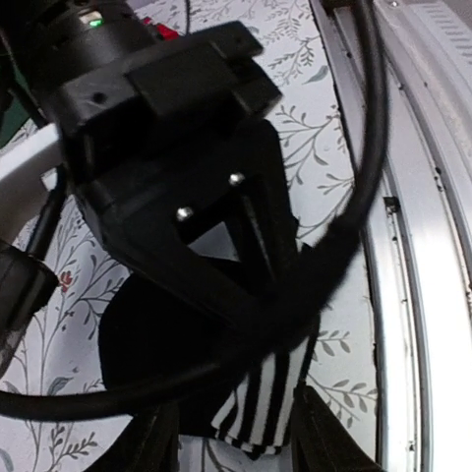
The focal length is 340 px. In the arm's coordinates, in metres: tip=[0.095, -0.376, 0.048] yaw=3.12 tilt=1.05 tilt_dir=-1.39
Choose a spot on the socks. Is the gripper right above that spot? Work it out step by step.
Socks: at (256, 418)
Where the gripper would land: (257, 405)
Offset right in the image ≈ 0.000 m
Offset up in the image ≈ -0.005 m
Image right, in the arm's axes = (cos(yaw), sin(yaw)) = (cos(3.12), sin(3.12)) = (-1.000, 0.022)
Image up, in the arm's axes = (-sin(yaw), cos(yaw)) = (-0.022, -1.000)
Move = offset right × image right + offset up × image up = 0.000 × (-1.000, 0.022) + (-0.005) × (-0.022, -1.000) = (0.000, 0.005) m
Target = tip + move = (0.095, -0.376) + (0.000, 0.005) = (0.095, -0.371) m
Length of the move = √(0.000² + 0.005²) = 0.005 m
Lined up (within 0.02 m)? 0.005 < 0.02, so yes
